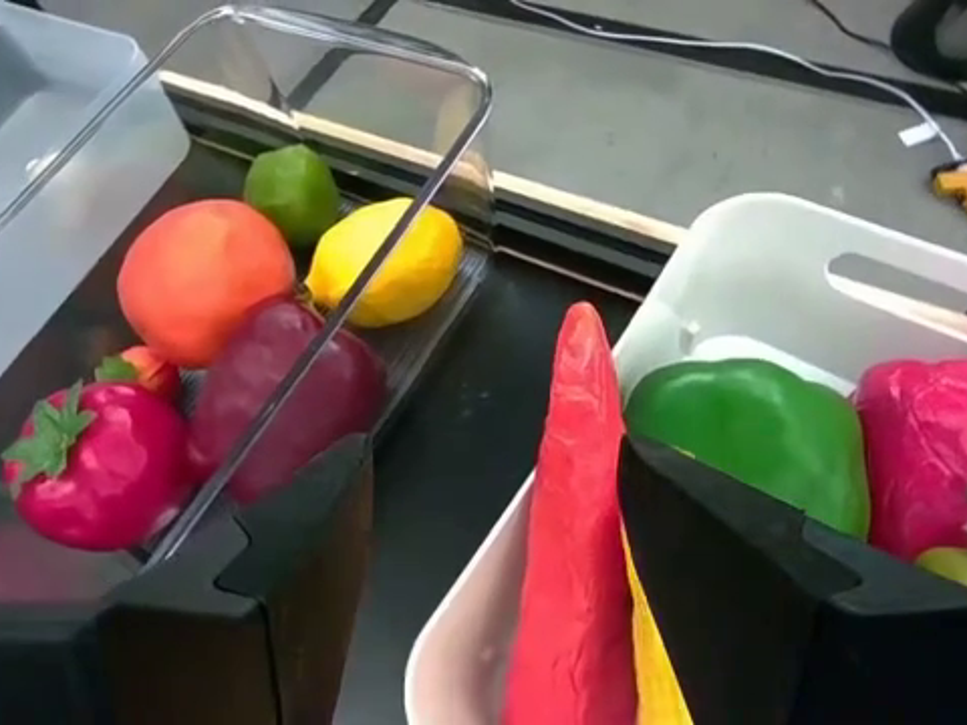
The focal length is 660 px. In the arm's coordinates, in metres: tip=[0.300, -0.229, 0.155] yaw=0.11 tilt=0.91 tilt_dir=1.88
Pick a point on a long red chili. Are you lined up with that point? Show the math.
Long red chili: pixel (573, 526)
Going straight down, the gripper lands at: (559, 570)
Error right in the image ≈ 0.005 m
Error up in the image ≈ 0.010 m
Image right, in the arm's axes = (cos(yaw), sin(yaw)) = (cos(0.11), sin(0.11)) = (0.994, 0.110)
Image up, in the arm's axes = (-sin(yaw), cos(yaw)) = (-0.110, 0.994)
Move = error right × image right + error up × image up = 0.005 × (0.994, 0.110) + 0.010 × (-0.110, 0.994) = (0.004, 0.010) m
Goal = tip + move = (0.300, -0.229) + (0.004, 0.010) = (0.304, -0.219) m
Length of the move = √(0.004² + 0.010²) = 0.011 m
Lined up (within 0.02 m)? 0.011 < 0.02, so yes
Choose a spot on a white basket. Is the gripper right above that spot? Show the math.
White basket: pixel (728, 256)
Going straight down, the gripper lands at: (559, 570)
Error right in the image ≈ 0.064 m
Error up in the image ≈ 0.105 m
Image right, in the arm's axes = (cos(yaw), sin(yaw)) = (cos(0.11), sin(0.11)) = (0.994, 0.110)
Image up, in the arm's axes = (-sin(yaw), cos(yaw)) = (-0.110, 0.994)
Move = error right × image right + error up × image up = 0.064 × (0.994, 0.110) + 0.105 × (-0.110, 0.994) = (0.052, 0.111) m
Goal = tip + move = (0.300, -0.229) + (0.052, 0.111) = (0.352, -0.118) m
Length of the move = √(0.052² + 0.111²) = 0.123 m
Lined up (within 0.02 m)? 0.123 ≥ 0.02, so no
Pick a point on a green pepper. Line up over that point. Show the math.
Green pepper: pixel (754, 436)
Going straight down, the gripper lands at: (559, 570)
Error right in the image ≈ 0.056 m
Error up in the image ≈ 0.035 m
Image right, in the arm's axes = (cos(yaw), sin(yaw)) = (cos(0.11), sin(0.11)) = (0.994, 0.110)
Image up, in the arm's axes = (-sin(yaw), cos(yaw)) = (-0.110, 0.994)
Move = error right × image right + error up × image up = 0.056 × (0.994, 0.110) + 0.035 × (-0.110, 0.994) = (0.052, 0.041) m
Goal = tip + move = (0.300, -0.229) + (0.052, 0.041) = (0.352, -0.188) m
Length of the move = √(0.052² + 0.041²) = 0.066 m
Lined up before moving (within 0.02 m)? 0.066 ≥ 0.02, so no
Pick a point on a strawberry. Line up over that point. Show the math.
Strawberry: pixel (89, 470)
Going straight down, the gripper lands at: (559, 570)
Error right in the image ≈ -0.169 m
Error up in the image ≈ 0.046 m
Image right, in the arm's axes = (cos(yaw), sin(yaw)) = (cos(0.11), sin(0.11)) = (0.994, 0.110)
Image up, in the arm's axes = (-sin(yaw), cos(yaw)) = (-0.110, 0.994)
Move = error right × image right + error up × image up = -0.169 × (0.994, 0.110) + 0.046 × (-0.110, 0.994) = (-0.173, 0.027) m
Goal = tip + move = (0.300, -0.229) + (-0.173, 0.027) = (0.127, -0.202) m
Length of the move = √((-0.173)² + 0.027²) = 0.175 m
Lined up before moving (within 0.02 m)? 0.175 ≥ 0.02, so no
